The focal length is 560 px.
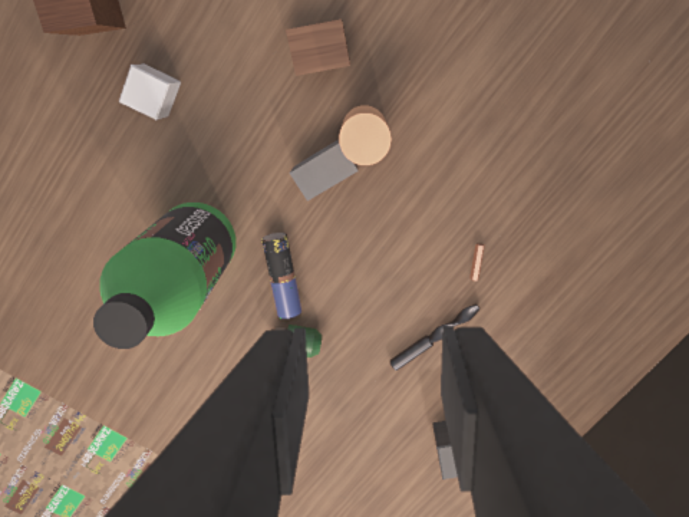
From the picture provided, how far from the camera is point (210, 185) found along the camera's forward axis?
1.514 feet

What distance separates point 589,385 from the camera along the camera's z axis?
516 millimetres

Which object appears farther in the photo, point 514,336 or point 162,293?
point 514,336

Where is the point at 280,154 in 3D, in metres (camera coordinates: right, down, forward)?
(-0.051, -0.083, 0.451)

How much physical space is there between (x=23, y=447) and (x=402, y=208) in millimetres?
1440

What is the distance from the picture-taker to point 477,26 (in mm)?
414

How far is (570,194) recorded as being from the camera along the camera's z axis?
0.455 meters

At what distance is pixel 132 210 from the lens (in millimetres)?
470

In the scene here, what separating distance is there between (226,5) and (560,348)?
402mm

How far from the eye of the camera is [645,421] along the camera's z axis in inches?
29.81

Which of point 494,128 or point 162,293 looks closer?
point 162,293

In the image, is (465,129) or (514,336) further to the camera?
(514,336)

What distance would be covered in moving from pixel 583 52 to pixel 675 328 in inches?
10.38

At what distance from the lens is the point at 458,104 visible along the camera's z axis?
0.433m

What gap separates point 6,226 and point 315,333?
0.269 meters

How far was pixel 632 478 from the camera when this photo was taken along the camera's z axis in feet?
2.367

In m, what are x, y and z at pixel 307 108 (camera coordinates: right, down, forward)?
(-0.028, -0.117, 0.438)
